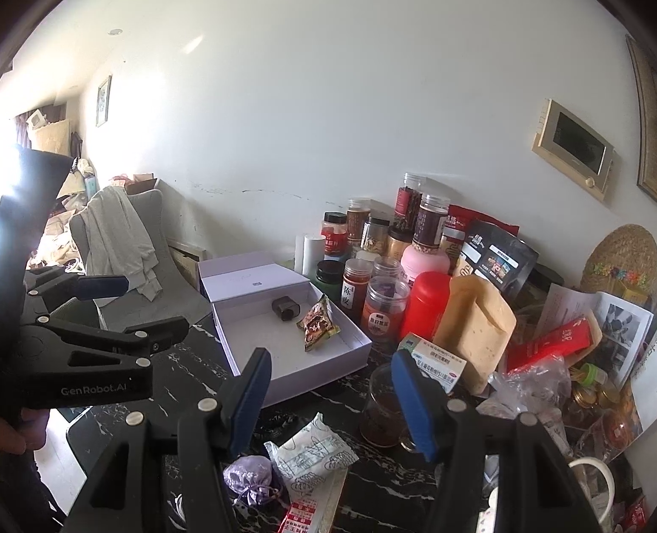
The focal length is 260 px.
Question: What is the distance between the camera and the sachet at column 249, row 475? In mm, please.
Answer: 215

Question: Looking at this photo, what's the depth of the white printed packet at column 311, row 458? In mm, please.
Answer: 243

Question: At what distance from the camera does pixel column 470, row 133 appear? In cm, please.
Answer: 49.6

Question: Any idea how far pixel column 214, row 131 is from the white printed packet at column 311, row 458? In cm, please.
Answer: 101.4

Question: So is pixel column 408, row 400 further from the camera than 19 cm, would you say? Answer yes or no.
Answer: No.

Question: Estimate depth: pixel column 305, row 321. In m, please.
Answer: 0.508

